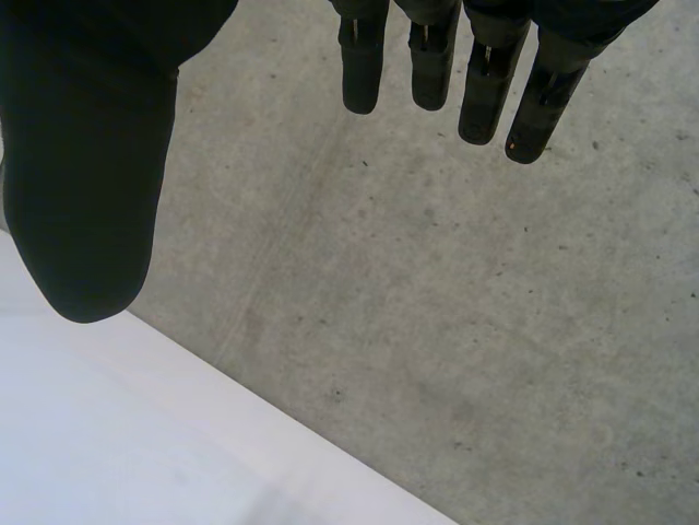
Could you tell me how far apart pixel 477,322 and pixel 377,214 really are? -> 22.6 cm
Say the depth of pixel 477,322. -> 65.5 cm
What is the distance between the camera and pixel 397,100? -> 67.7 cm
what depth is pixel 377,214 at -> 68.6 cm
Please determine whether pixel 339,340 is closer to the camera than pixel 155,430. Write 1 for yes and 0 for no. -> 0
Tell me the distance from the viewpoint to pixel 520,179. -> 63.8 cm
